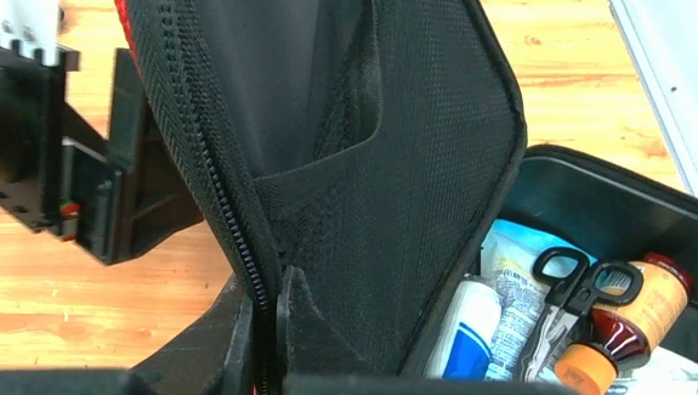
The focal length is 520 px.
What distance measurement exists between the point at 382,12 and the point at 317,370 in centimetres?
19.1

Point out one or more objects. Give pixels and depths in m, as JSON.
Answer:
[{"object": "orange cap", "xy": [585, 371], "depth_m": 0.316}]

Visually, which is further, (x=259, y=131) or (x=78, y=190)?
(x=78, y=190)

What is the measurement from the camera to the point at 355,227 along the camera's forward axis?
194 millimetres

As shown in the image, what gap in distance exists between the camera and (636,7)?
61.3 centimetres

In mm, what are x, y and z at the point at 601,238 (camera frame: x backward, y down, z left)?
(-375, 29, -171)

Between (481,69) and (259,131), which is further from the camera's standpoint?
(481,69)

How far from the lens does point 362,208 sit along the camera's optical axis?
0.200m

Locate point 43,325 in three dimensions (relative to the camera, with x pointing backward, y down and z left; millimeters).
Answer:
(-329, 86, 207)

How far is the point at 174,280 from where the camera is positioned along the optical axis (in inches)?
14.03

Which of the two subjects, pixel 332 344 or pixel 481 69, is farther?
pixel 481 69

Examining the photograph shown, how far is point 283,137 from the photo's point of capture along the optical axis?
165 millimetres

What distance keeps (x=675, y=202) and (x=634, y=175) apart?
0.095ft

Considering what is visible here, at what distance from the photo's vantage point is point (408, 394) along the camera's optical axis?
0.108ft

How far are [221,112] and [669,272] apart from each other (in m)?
0.339

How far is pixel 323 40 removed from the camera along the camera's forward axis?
0.201 metres

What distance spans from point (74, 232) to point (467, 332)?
23.3 centimetres

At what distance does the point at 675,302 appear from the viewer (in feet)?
1.120
